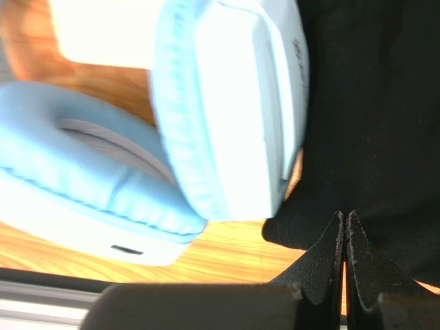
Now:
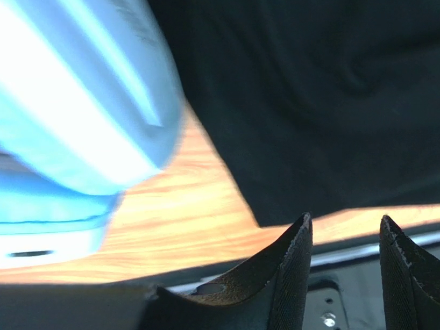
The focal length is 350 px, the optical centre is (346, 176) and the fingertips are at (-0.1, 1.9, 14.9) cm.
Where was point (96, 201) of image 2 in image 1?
[201, 223]
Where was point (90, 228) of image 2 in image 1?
[179, 242]
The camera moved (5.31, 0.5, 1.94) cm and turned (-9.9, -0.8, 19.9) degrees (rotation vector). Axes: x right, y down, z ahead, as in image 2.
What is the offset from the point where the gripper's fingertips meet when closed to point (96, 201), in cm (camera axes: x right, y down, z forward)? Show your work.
In image 1: (201, 223)
Lens distortion: small
Without the rotation = (201, 223) rotated by (9.9, 0.8, -19.9) degrees = (223, 208)
Parallax in x = 223 - 96 = 127 px
Pixels from centre = 223 - 346 = -123 px
Depth = (focal length × move right - pixels from centre × move ahead) / parallax = (350 × 5.31 - (-123) × 1.94) / 127 = (1858.5 - (-238.62)) / 127 = 2097.12 / 127 = 16.5 cm
Right of the camera ≈ -12.0 cm
Down from the camera ≈ 1.2 cm
Offset = (right, down, depth) - fingertips = (-12.0, 1.2, 16.5) - (-0.1, 1.9, 14.9) = (-11.9, -0.7, 1.6) cm
Is that point where the fingertips would close? no
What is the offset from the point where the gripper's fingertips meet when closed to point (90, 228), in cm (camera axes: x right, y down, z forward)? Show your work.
In image 1: (179, 242)
Lens distortion: small
Without the rotation = (179, 242) rotated by (9.9, 0.8, -19.9) degrees = (211, 232)
Parallax in x = 211 - 90 = 121 px
Pixels from centre = 211 - 346 = -135 px
Depth = (focal length × move right - pixels from centre × move ahead) / parallax = (350 × 5.31 - (-135) × 1.94) / 121 = (1858.5 - (-261.9)) / 121 = 2120.4 / 121 = 17.5 cm
Right of the camera ≈ -13.0 cm
Down from the camera ≈ 2.7 cm
Offset = (right, down, depth) - fingertips = (-13.0, 2.7, 17.5) - (-0.1, 1.9, 14.9) = (-12.9, 0.8, 2.6) cm
Is that point where the fingertips would close? no
